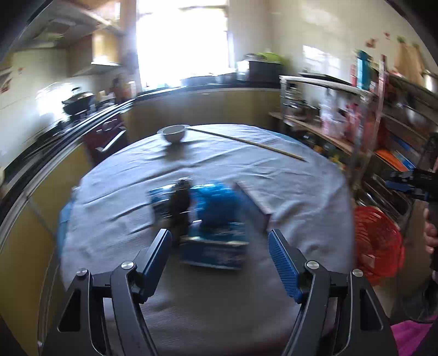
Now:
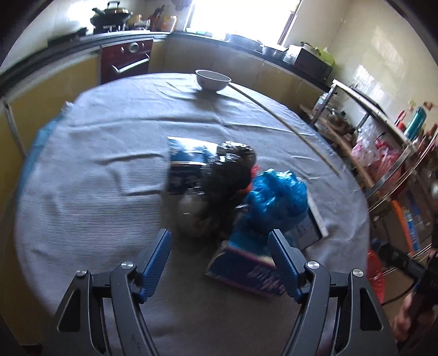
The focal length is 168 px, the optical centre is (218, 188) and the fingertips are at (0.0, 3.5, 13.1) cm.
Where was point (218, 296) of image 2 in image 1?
[196, 277]
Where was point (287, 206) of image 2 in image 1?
[212, 202]
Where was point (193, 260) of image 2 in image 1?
[175, 257]
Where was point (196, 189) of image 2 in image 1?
[164, 214]
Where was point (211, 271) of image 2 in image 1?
[185, 259]
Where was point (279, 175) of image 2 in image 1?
[206, 186]
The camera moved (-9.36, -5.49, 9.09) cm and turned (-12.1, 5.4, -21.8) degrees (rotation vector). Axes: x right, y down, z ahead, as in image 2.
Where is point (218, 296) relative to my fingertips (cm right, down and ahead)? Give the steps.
Match in image 1: (196, 277)
Lens distortion: too large to triangulate
Estimated depth ≈ 15.2 cm
Right of the camera ≈ -0.1 cm
Down from the camera ≈ 11.5 cm
From the fingertips = (right, down, depth) - fingertips = (-0.1, 11.5, 15.2) - (0.0, 3.5, 13.1) = (-0.1, 8.0, 2.1) cm
Would the fingertips close on that exact spot? no
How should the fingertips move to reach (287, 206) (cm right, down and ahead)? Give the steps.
Match in image 1: (212, 202)
Lens distortion: small
With the camera's turn undone = (212, 202) rotated by (12.1, -5.4, 21.8) degrees = (198, 161)
Disparity in x = 198 - 287 = -89 px
Pixels from centre = 198 - 218 = -20 px
Depth = (focal length · move right - pixels from centre · move ahead) / disparity = (168 · (-9.36) - (-20) · 9.09) / (-89) = (-1572.48 - (-181.8)) / (-89) = -1390.68 / (-89) = 15.6 cm
Right of the camera ≈ 6.8 cm
Down from the camera ≈ 1.8 cm
From the fingertips = (right, down, depth) - fingertips = (6.8, 1.8, 15.6) - (0.0, 3.5, 13.1) = (6.8, -1.7, 2.5) cm
Would the fingertips close on that exact spot? no
